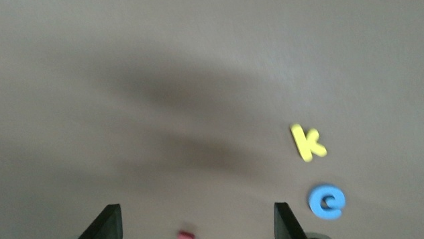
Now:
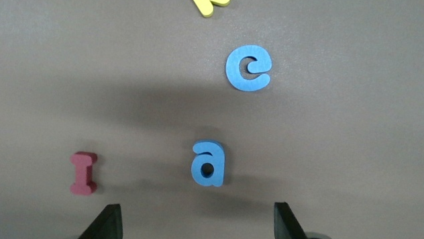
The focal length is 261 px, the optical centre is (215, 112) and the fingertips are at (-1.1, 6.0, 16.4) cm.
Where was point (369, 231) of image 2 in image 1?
out of view
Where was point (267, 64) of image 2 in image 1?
[341, 203]
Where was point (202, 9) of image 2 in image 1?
[303, 154]
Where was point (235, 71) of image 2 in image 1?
[317, 202]
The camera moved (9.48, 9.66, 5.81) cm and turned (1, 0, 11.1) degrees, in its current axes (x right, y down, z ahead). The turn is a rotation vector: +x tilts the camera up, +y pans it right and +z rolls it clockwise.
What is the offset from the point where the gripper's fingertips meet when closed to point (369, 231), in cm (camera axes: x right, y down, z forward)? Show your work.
Match in image 1: out of view, so can't triangulate
Depth by eye ≈ 19.4 cm
Right of the camera ≈ 11.7 cm
Down from the camera ≈ 9.0 cm
Offset = (right, down, depth) − fingertips = (11.7, 9.0, 19.4) − (-1.1, 6.0, 16.4) = (12.8, 3.0, 3.0) cm
If I closed now, would that point be between the fingertips? no
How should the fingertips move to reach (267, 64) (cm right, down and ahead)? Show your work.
Match in image 1: (341, 203)
Lens distortion: small
Without the rotation = (341, 203) rotated by (-1, 0, -11.1) degrees = (357, 182)
Disparity in y = 182 − 64 = 118 px
Pixels from centre = 182 − 112 = 70 px
Depth = (focal length × move down − pixels from centre × move ahead) ÷ disparity = (261 × 9.66 − 70 × 5.81) ÷ 118 = (2521.26 − 406.7) ÷ 118 = 2114.56 ÷ 118 = 17.9 cm
Right of the camera = (x − centre x) × depth ÷ focal length = (267 − 215) × 17.9 ÷ 261 = 3.6 cm
Down from the camera = (y − centre y) × depth ÷ focal length = (64 − 112) × 17.9 ÷ 261 = -3.3 cm
Offset = (right, down, depth) − fingertips = (3.6, -3.3, 17.9) − (-1.1, 6.0, 16.4) = (4.7, -9.3, 1.5) cm
If I closed now, would that point be between the fingertips? no
